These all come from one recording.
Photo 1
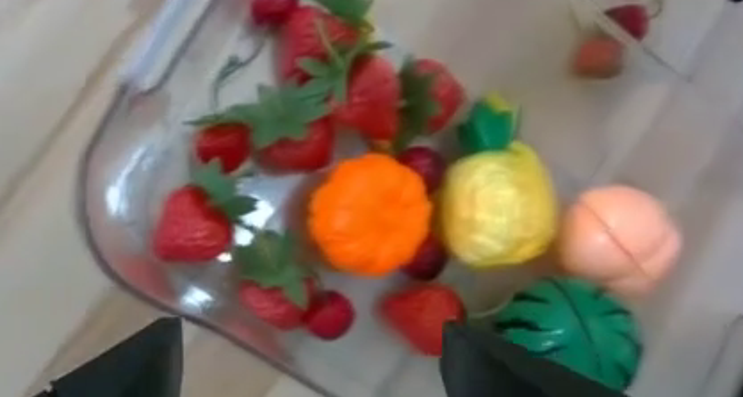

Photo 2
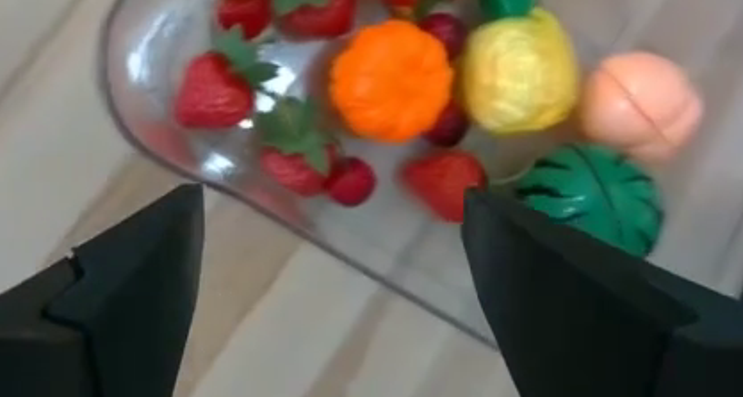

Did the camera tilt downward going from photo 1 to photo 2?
yes
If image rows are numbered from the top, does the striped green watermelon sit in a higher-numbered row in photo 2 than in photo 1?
no
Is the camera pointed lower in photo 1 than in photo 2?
no
